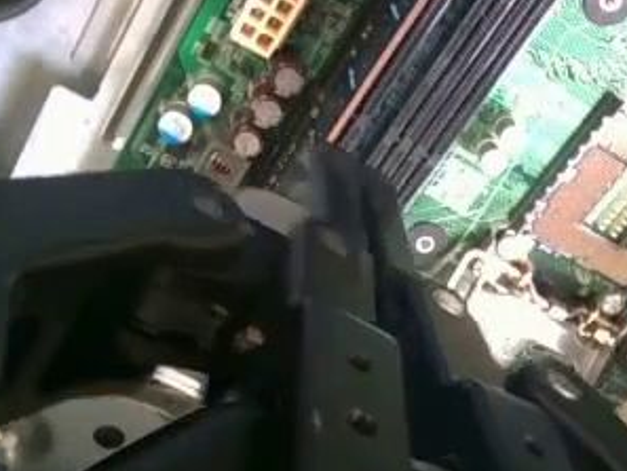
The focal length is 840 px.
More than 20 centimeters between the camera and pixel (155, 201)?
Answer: nope
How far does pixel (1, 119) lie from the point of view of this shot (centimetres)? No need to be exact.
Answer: 22 centimeters
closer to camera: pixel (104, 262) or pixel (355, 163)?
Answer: pixel (104, 262)
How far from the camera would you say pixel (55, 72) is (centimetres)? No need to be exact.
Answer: 21 centimeters
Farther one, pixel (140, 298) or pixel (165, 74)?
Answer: pixel (165, 74)
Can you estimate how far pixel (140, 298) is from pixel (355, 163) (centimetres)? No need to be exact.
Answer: 6 centimeters
